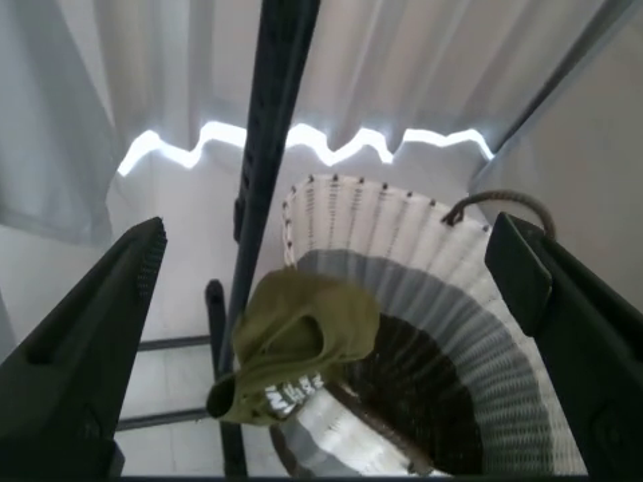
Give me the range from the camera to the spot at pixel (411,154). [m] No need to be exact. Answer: 1.36 metres
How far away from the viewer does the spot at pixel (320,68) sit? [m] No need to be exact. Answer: 1.11 metres
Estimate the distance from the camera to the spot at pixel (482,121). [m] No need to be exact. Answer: 1.40 metres
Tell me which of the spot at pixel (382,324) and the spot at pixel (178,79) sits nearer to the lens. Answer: The spot at pixel (382,324)
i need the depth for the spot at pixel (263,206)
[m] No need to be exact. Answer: 0.44 metres
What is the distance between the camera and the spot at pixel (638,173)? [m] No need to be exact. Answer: 0.95 metres
